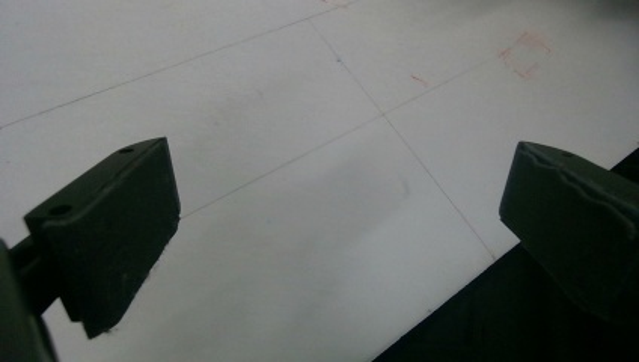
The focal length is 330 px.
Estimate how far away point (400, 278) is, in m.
0.17
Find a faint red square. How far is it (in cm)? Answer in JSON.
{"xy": [525, 53], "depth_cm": 25.2}
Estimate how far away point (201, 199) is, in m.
0.17
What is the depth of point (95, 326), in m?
0.06
